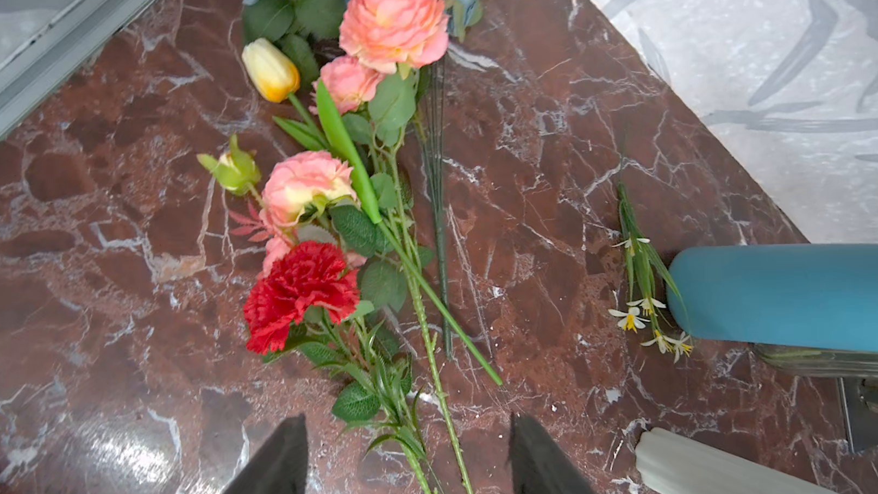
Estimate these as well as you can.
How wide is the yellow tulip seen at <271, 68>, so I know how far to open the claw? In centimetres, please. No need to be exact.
3

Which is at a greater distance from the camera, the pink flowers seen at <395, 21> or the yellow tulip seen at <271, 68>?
yellow tulip

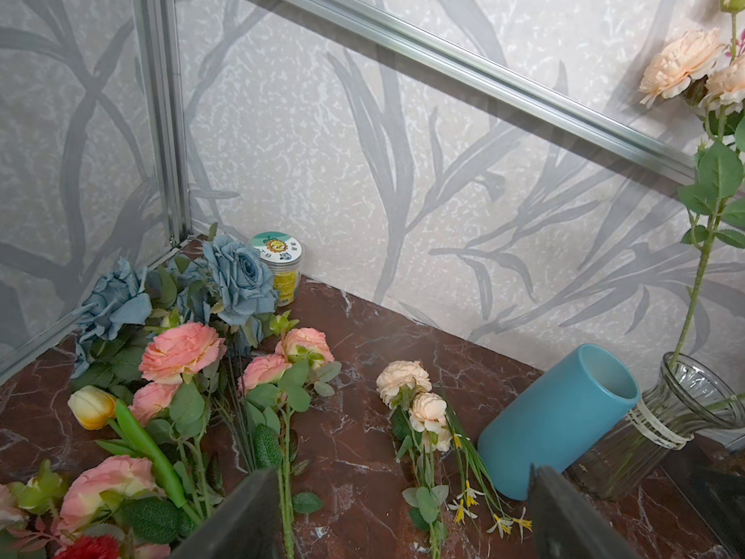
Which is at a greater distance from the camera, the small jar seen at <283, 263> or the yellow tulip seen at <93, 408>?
small jar

